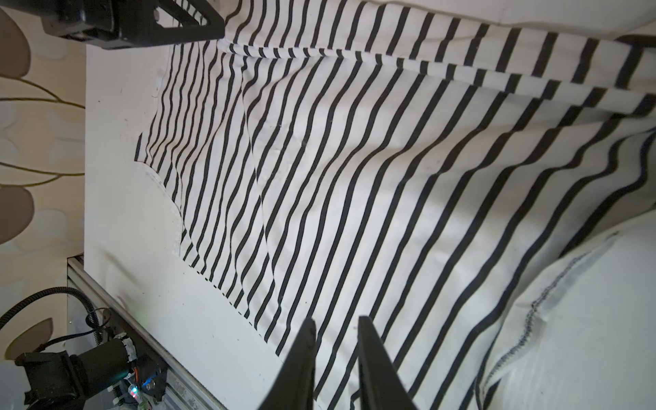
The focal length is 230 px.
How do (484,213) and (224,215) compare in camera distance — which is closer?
(484,213)

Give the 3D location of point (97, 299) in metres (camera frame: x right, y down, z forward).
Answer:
(-0.491, 0.192, 0.471)

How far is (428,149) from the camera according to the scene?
0.17 metres

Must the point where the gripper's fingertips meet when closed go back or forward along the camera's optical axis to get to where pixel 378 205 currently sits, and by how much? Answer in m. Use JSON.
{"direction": "forward", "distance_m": 0.098}

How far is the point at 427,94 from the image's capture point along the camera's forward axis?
0.562 feet

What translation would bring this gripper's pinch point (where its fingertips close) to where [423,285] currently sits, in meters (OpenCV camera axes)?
(0.070, 0.013, 0.086)

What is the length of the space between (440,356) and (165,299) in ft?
1.28

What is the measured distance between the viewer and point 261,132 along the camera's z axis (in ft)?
0.81

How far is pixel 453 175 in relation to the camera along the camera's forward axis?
0.547ft

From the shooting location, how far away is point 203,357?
1.050 ft

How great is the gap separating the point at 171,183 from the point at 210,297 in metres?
0.16

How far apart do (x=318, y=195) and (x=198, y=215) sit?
19.1 centimetres

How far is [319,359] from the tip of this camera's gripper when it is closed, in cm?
16.9

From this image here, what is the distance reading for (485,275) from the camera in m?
0.16

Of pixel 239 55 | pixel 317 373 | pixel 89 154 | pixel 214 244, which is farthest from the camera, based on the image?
pixel 89 154

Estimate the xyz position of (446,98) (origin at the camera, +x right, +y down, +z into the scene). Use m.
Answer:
(0.080, -0.068, 0.166)

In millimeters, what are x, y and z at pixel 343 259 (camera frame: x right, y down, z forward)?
(7, 52, 211)

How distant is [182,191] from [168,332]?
0.709ft

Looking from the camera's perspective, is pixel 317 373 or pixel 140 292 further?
pixel 140 292

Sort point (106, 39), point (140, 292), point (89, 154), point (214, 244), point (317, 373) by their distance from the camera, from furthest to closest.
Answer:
point (89, 154), point (140, 292), point (214, 244), point (317, 373), point (106, 39)

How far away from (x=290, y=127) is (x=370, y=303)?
0.566ft

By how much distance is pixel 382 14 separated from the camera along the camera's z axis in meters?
0.18

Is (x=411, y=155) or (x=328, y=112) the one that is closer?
(x=411, y=155)

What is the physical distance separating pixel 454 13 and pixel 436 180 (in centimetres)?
11.0

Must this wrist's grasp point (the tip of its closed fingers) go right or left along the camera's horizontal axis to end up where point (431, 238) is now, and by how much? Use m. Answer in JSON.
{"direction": "right", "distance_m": 0.075}

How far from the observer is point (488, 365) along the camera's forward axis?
164 mm

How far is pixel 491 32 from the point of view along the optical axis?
0.15 meters
